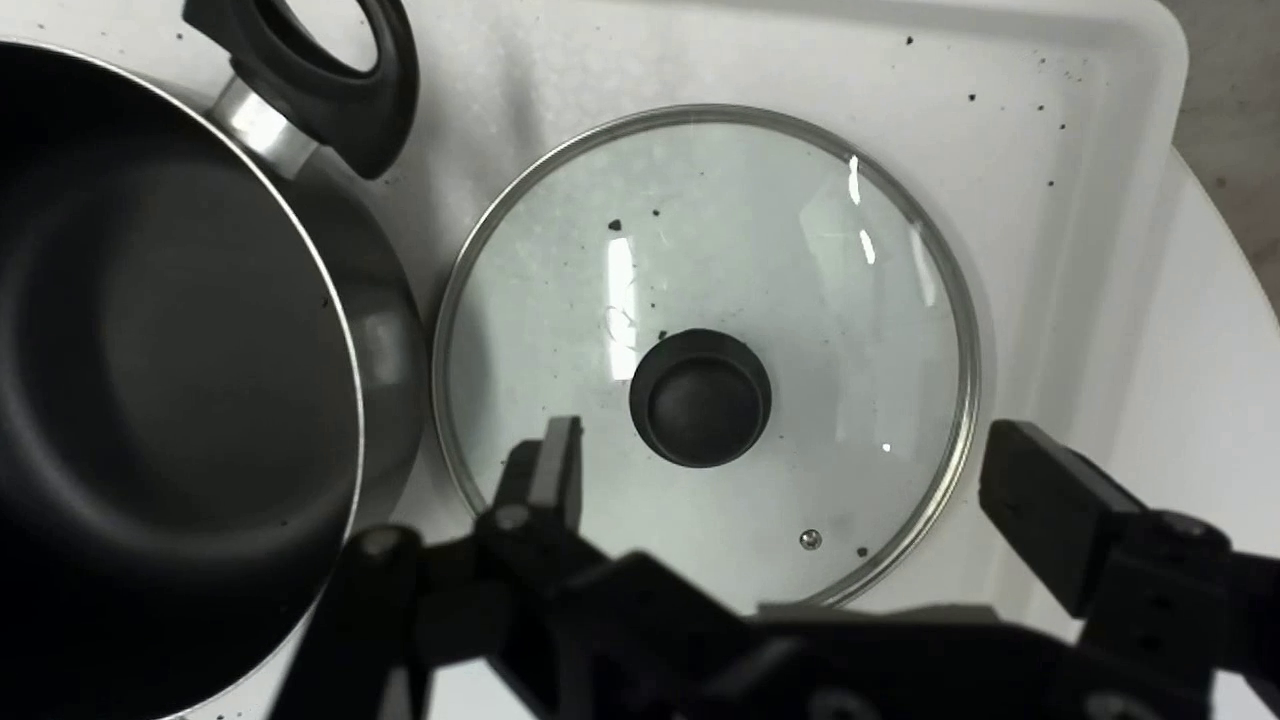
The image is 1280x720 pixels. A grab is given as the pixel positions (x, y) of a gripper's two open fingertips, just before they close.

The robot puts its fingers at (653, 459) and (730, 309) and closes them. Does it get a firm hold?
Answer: Yes

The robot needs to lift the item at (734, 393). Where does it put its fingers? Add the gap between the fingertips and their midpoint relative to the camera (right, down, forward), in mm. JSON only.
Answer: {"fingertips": [[609, 383], [789, 397]], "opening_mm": 77, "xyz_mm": [25, 12, 315]}

